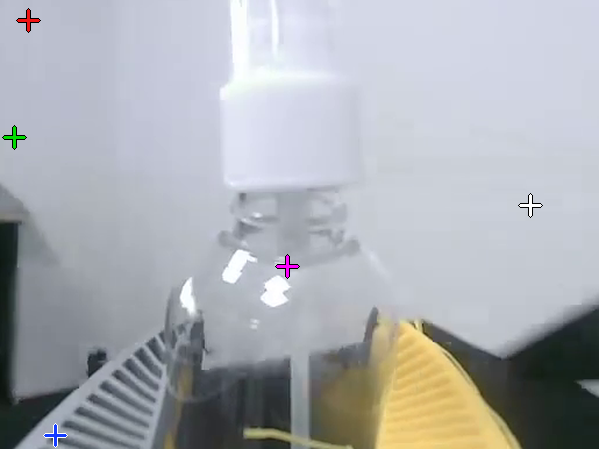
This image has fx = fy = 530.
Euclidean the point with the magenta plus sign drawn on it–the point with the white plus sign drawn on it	73.5 cm
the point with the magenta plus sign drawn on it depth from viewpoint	9.2 cm
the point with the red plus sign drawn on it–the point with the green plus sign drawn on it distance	36.4 cm
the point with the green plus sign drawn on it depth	163.9 cm
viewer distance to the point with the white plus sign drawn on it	75.2 cm
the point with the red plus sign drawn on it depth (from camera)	159.5 cm
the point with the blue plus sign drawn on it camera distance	8.3 cm
